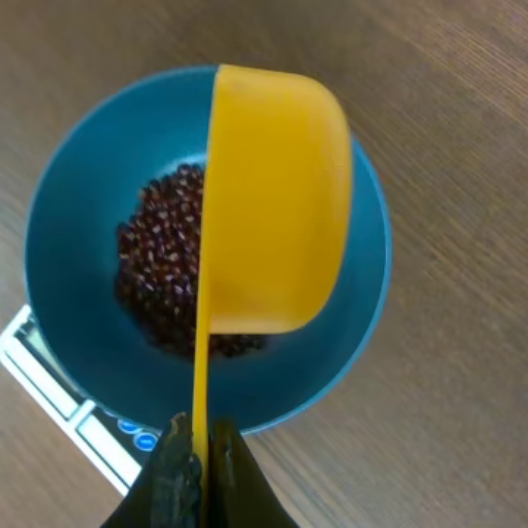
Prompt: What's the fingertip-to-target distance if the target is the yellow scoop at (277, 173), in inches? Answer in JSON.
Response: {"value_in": 2.2}

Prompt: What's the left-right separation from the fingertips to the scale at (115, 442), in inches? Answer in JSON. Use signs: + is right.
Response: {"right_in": -2.3}

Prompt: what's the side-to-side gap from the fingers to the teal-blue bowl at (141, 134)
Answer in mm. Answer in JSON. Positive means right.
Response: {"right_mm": -37}

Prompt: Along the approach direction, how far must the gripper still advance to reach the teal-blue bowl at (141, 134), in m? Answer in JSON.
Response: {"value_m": 0.190}

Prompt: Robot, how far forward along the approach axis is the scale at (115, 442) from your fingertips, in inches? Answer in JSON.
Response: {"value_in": 6.0}

